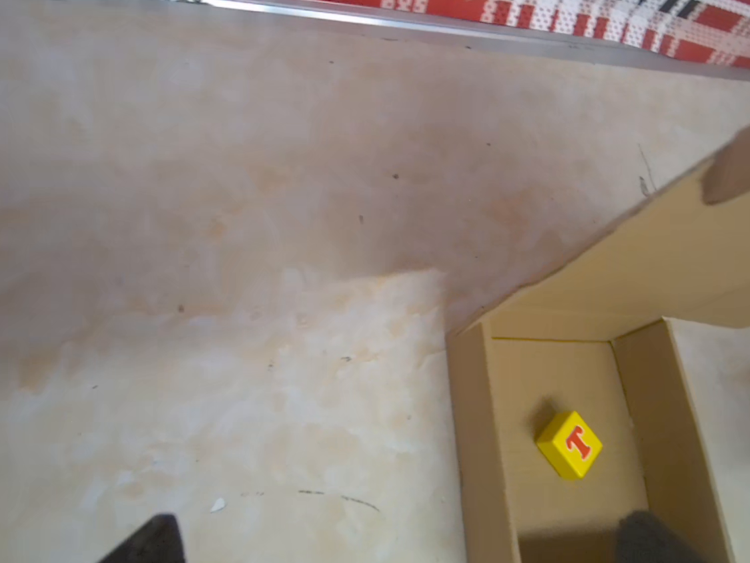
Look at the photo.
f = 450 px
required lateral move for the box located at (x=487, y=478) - right
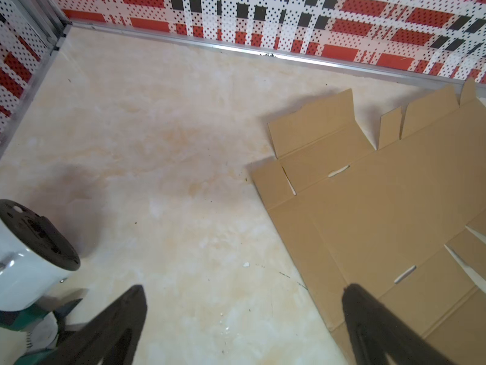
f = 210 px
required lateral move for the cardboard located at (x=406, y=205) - right
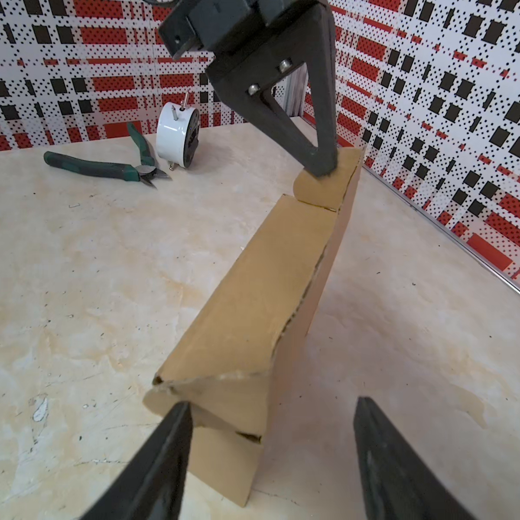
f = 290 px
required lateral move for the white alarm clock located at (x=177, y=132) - left
